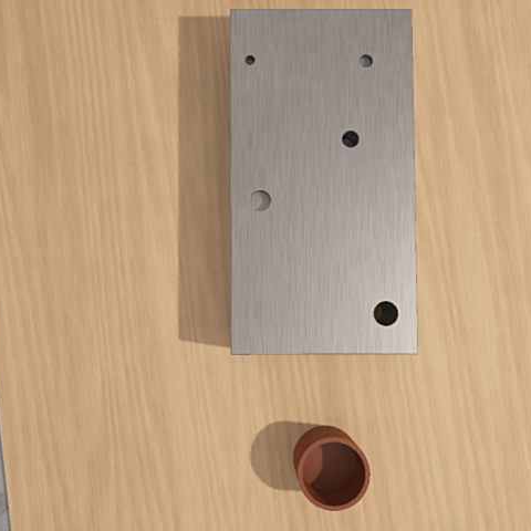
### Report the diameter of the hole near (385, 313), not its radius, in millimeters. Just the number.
11

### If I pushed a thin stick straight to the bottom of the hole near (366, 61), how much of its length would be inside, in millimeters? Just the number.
3

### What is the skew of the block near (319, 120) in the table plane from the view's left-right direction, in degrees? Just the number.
90

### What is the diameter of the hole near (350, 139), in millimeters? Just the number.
8

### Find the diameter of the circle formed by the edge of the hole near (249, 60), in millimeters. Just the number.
5

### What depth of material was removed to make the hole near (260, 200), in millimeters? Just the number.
4

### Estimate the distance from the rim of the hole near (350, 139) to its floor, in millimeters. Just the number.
14

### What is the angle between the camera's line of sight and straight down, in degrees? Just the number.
4

